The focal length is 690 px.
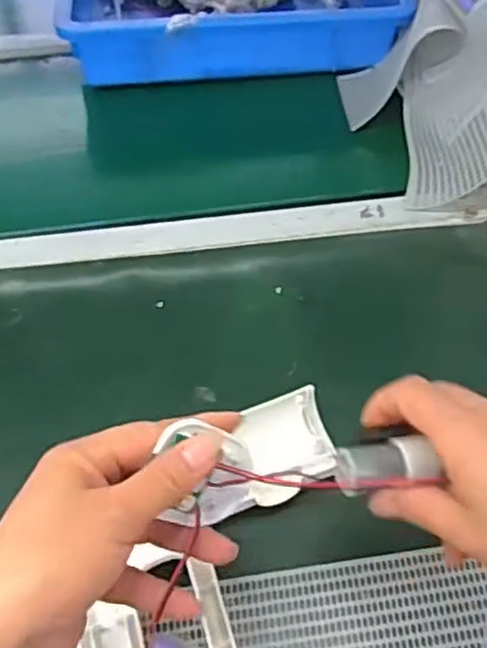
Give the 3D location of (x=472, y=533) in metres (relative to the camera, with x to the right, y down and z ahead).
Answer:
(0.101, 0.092, 0.308)

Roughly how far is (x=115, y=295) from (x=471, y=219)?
1.056 ft

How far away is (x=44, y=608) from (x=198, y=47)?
1.968ft

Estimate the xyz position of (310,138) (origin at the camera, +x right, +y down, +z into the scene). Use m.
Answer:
(0.081, -0.224, 0.816)

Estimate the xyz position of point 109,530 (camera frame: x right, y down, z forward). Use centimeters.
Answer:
(-5.4, 8.2, 28.0)

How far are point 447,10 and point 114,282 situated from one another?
42.0 centimetres

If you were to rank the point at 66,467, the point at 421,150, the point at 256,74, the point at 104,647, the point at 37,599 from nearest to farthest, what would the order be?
1. the point at 37,599
2. the point at 66,467
3. the point at 104,647
4. the point at 421,150
5. the point at 256,74

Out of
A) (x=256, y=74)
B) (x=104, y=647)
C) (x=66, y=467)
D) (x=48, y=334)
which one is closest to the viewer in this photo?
(x=66, y=467)

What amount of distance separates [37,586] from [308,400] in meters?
0.27

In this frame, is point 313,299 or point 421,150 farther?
point 421,150

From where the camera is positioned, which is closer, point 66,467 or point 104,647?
point 66,467

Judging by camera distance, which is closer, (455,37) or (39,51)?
(455,37)

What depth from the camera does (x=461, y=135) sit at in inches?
23.52

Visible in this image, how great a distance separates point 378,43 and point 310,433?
468 mm

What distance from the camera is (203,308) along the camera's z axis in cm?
56.1

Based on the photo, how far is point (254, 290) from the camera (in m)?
0.57

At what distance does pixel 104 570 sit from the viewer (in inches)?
11.14

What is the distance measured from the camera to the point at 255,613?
17.02 inches

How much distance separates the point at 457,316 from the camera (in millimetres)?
608

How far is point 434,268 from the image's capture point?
616 millimetres

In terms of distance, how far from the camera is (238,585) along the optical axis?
43.8 cm

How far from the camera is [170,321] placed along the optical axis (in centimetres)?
56.0
